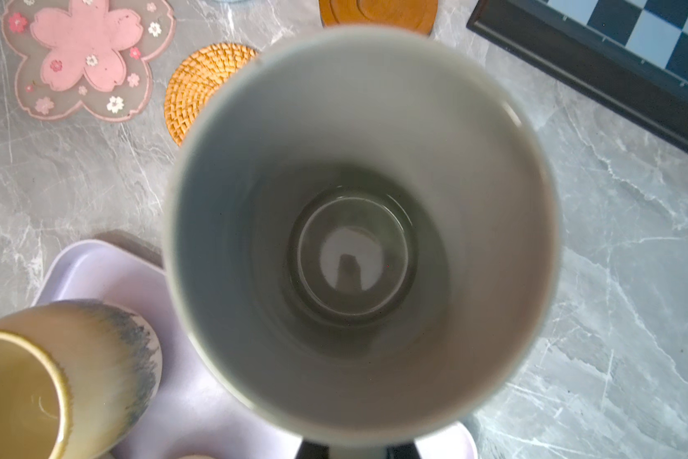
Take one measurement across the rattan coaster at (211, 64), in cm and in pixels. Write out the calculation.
Real span ≈ 8.9 cm
Edges: (165, 121), (232, 43)
Span in pixels = √((232 − 165)² + (121 − 43)²) = 103 px
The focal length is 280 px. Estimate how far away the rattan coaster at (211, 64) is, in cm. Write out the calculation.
Distance from the camera = focal length × real span / span in pixels = 280 × 8.9 / 103 = 24.2 cm
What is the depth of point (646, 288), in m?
0.251
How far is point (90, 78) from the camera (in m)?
0.254
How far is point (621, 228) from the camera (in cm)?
25.4
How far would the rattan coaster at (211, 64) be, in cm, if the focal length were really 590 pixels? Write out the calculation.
Distance from the camera = focal length × real span / span in pixels = 590 × 8.9 / 103 = 51.0 cm
